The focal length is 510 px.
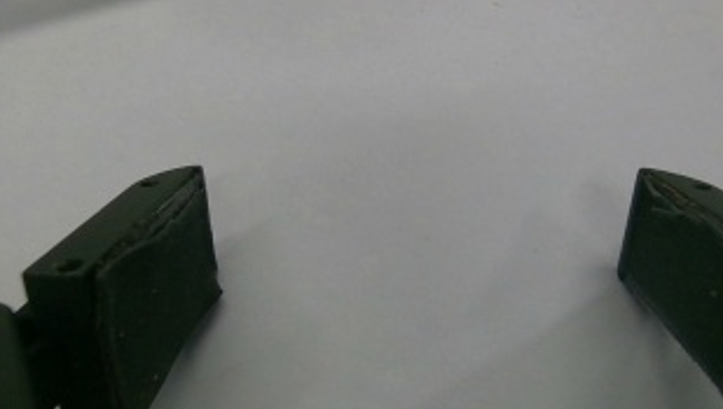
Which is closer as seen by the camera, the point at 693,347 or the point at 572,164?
the point at 693,347

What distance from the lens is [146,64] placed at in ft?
0.455

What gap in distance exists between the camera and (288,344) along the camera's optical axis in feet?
0.315

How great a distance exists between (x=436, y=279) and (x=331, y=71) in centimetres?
6.5

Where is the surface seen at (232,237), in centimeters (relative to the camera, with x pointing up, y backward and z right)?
(-0.7, -10.9, -2.7)

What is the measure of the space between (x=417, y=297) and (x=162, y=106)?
8.1cm

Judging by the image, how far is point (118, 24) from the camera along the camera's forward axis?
14.8 centimetres

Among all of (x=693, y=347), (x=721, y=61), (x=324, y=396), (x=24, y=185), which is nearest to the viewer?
(x=693, y=347)

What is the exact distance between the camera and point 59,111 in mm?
130

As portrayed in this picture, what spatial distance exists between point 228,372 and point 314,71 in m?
0.080

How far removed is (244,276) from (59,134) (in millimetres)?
62

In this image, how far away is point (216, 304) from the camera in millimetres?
101

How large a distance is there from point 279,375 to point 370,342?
0.058 ft

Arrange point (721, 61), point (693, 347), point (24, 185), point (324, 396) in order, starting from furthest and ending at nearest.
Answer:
1. point (721, 61)
2. point (24, 185)
3. point (324, 396)
4. point (693, 347)

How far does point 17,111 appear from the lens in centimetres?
13.0

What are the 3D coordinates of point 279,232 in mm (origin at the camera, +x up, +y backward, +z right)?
(-6, -109, -17)

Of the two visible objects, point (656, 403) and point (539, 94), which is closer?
point (656, 403)

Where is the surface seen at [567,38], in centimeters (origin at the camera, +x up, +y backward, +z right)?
(4.8, -14.3, 6.0)

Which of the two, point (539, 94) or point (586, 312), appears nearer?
point (586, 312)

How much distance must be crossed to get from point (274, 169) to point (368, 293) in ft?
0.124

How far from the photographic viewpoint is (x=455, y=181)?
116 mm

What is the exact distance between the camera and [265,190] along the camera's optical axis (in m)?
0.115

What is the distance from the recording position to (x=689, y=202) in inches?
2.77
